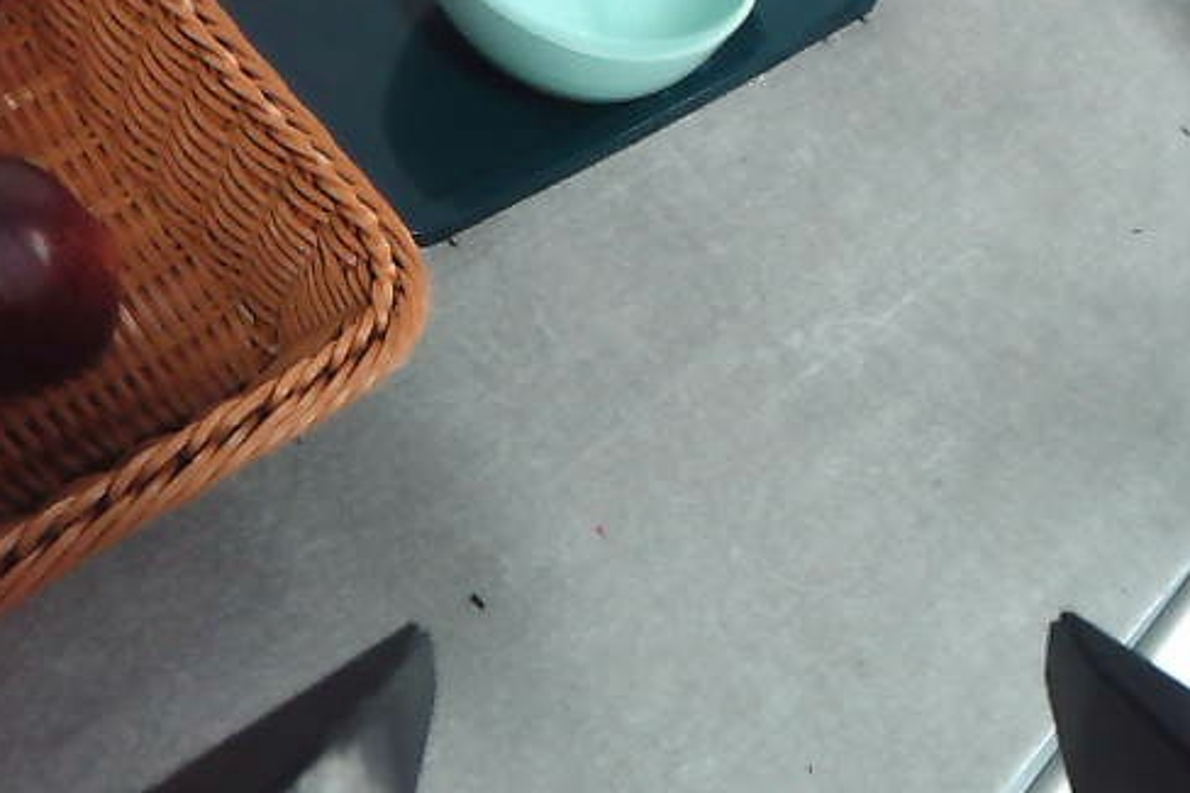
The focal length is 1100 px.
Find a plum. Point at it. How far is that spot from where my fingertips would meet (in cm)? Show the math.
Where the fingertips would meet: at (754, 650), depth ≈ 12.3 cm
Plum: at (20, 274), depth ≈ 25.8 cm
Forward = object depth - fingertip depth = 25.8 - 12.3 = 13.5 cm
Right of the fingertips ≈ -16.9 cm
Down from the fingertips ≈ -5.5 cm
Straight-line distance = sqrt(forward^2 + right^2 + down^2) = sqrt(13.5^2 + (-16.9)^2 + (-5.5)^2) = 22.3 cm
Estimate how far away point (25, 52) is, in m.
0.342
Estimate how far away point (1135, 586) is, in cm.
40.6
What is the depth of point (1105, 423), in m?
0.433
